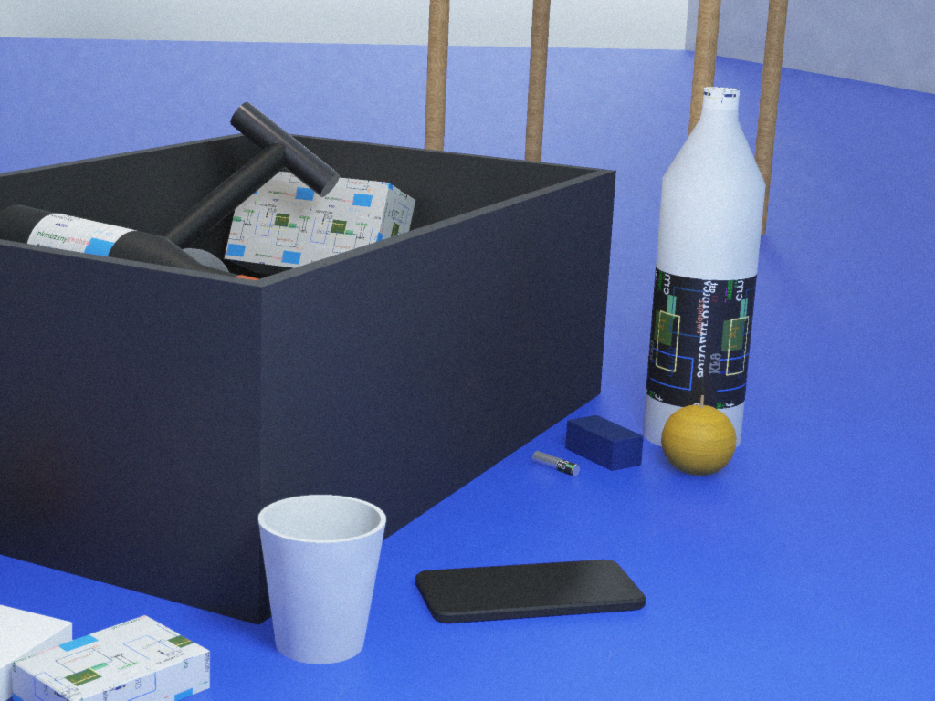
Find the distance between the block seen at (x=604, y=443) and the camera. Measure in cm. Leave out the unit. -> 127
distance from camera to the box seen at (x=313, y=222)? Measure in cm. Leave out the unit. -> 146
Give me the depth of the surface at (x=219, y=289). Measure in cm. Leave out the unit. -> 92
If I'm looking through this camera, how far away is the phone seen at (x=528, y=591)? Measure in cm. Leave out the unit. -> 101
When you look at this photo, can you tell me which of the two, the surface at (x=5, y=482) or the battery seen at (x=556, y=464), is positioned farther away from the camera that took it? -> battery seen at (x=556, y=464)
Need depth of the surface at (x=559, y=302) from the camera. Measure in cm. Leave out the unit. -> 135
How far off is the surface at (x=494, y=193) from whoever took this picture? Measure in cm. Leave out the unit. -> 147
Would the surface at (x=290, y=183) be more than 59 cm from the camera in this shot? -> yes
